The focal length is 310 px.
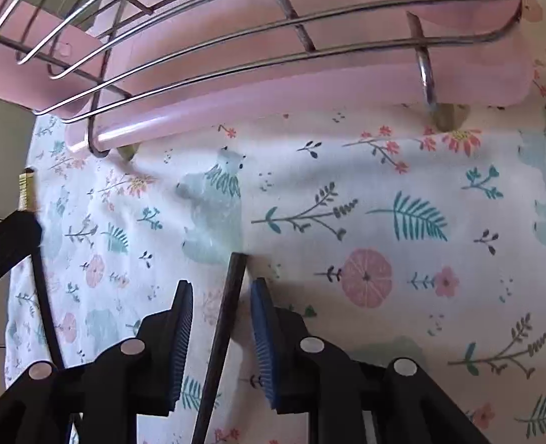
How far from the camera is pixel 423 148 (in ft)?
0.368

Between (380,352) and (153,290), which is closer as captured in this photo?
(380,352)

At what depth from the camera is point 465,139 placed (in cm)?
10.5

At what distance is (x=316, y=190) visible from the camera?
0.128 meters

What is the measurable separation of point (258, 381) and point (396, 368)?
0.231 ft

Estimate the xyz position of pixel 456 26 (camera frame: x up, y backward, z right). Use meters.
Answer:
(0.061, -0.072, 0.063)

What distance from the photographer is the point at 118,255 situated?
17.0cm

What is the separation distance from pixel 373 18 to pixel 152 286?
0.529 feet

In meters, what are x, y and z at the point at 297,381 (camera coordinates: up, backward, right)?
(-0.041, -0.073, 0.008)

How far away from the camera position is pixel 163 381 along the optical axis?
0.064 meters

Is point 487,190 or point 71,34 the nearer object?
point 487,190

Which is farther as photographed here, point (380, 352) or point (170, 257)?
point (170, 257)

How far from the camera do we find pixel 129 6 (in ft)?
0.495

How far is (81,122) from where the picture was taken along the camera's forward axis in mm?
155

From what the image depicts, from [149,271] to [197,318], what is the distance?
0.135ft

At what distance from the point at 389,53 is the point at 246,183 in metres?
0.084

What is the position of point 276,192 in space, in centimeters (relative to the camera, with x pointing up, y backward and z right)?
(1.3, -13.4, 0.2)

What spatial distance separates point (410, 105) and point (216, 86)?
8.3 cm

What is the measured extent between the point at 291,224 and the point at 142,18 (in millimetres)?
146

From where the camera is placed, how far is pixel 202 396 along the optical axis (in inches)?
4.94

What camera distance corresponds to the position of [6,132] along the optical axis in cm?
60.1
